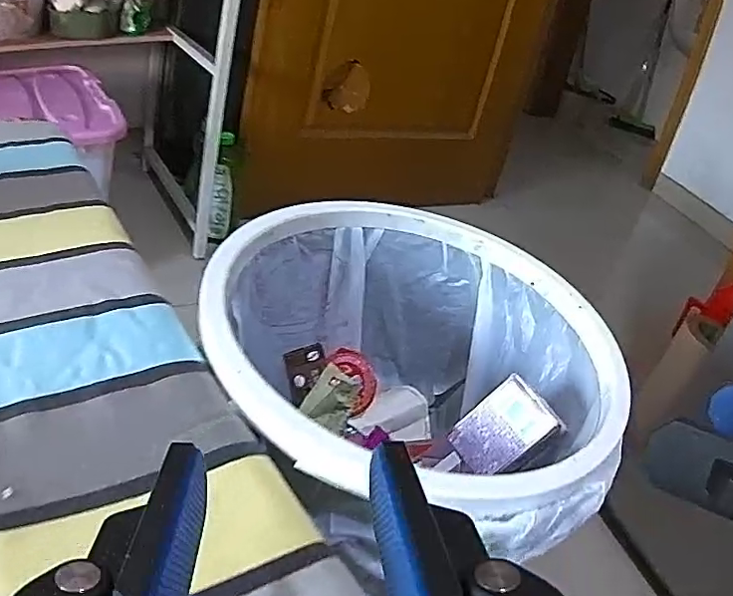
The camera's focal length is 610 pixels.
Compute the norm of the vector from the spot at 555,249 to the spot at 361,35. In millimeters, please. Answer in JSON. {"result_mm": 827}
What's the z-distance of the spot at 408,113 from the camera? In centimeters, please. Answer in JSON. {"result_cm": 141.7}
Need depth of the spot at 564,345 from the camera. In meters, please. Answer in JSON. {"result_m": 0.379}
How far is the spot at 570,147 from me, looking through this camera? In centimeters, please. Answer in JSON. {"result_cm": 261.4}
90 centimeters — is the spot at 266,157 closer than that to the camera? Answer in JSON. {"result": false}
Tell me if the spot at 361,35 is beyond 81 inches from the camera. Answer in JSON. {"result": false}
